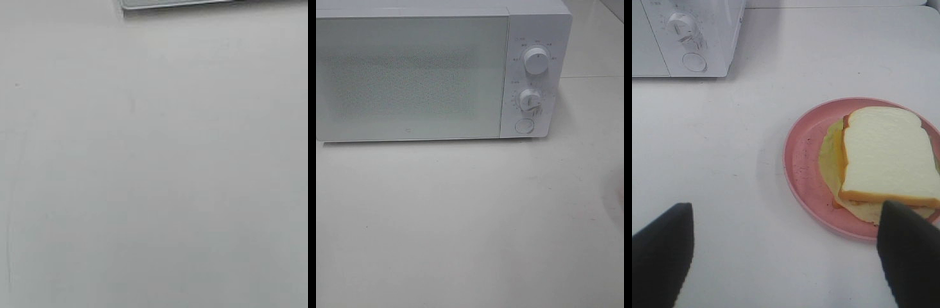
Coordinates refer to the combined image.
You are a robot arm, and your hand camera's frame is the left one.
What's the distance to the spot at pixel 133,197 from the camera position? about 43 cm
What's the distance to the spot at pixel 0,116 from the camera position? about 48 cm
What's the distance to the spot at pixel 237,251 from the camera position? about 41 cm
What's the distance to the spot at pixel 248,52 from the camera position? about 52 cm
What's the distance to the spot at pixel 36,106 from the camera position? about 48 cm
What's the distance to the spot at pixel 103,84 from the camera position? about 50 cm
